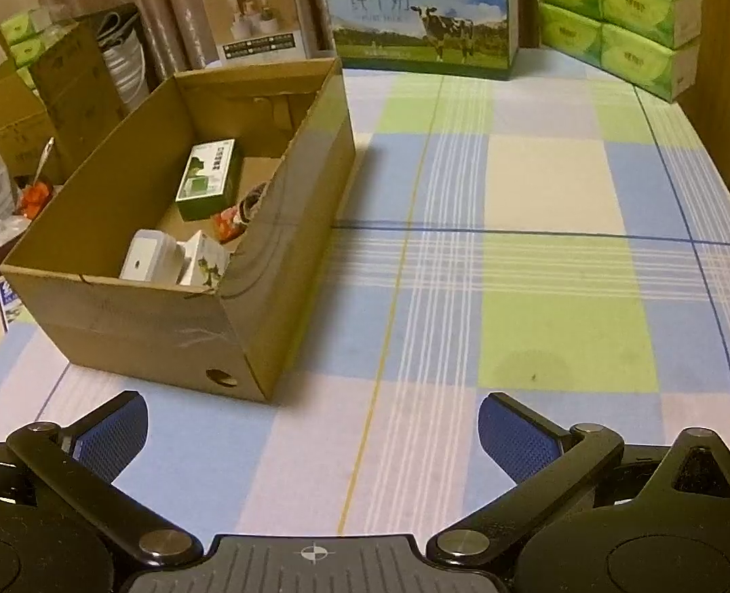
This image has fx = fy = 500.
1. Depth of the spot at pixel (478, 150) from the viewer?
Maybe 22.5 inches.
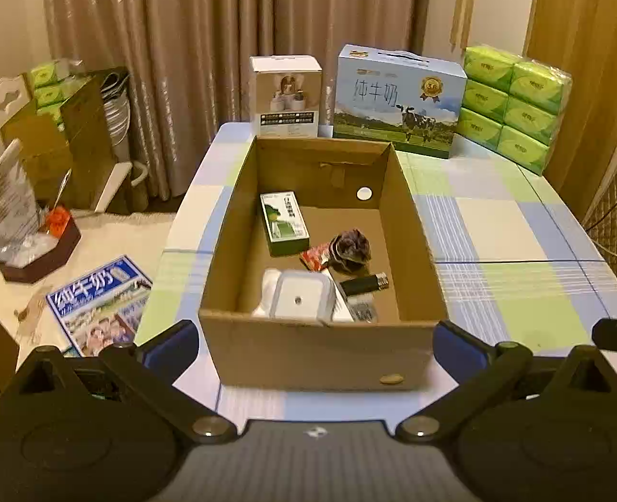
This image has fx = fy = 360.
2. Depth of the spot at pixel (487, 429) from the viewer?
Maybe 2.2 inches.
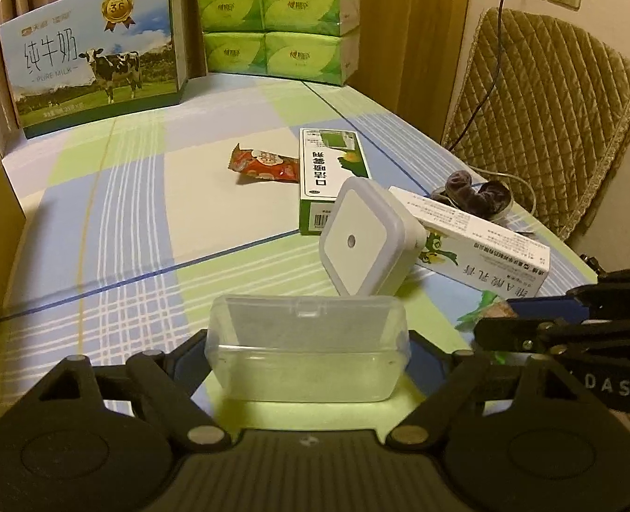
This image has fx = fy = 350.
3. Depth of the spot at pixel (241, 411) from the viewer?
Maybe 6.4 inches.
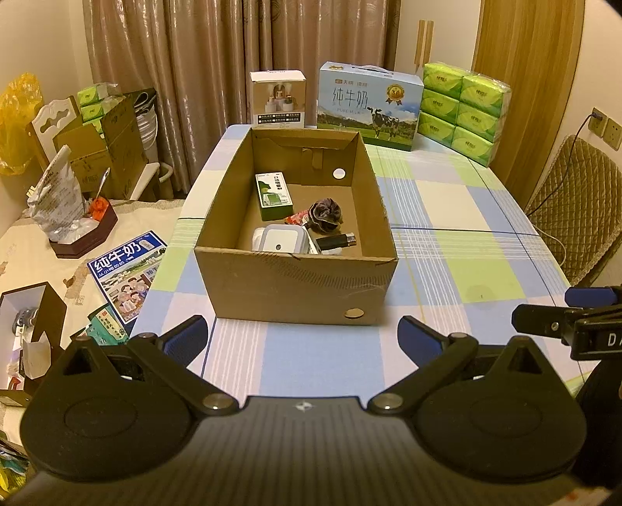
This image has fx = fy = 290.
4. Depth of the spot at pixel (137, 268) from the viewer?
Maybe 25.3 inches.
